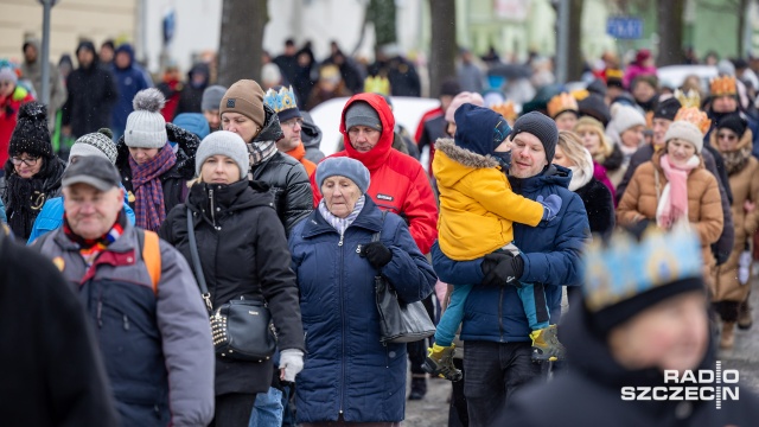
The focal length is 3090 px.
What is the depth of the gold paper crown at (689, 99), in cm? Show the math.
Edge pixels: (674, 96), (700, 96)
Real size ≈ 22.2 cm
Size in the image = 700 − 674 = 26 px
Distance from the camera = focal length × real size / size in the image = 3090 × 22.2 / 26 = 2638.4 cm
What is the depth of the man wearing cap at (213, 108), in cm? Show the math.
Edge pixels: (218, 85), (210, 131)
Real size ≈ 34.2 cm
Size in the image = √((218 − 210)² + (131 − 85)²) = 47 px
Distance from the camera = focal length × real size / size in the image = 3090 × 34.2 / 47 = 2248.5 cm
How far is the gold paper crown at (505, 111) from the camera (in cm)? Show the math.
Edge pixels: (492, 105), (513, 124)
Real size ≈ 25.1 cm
Size in the image = √((513 − 492)² + (124 − 105)²) = 28 px
Distance from the camera = focal length × real size / size in the image = 3090 × 25.1 / 28 = 2770.0 cm
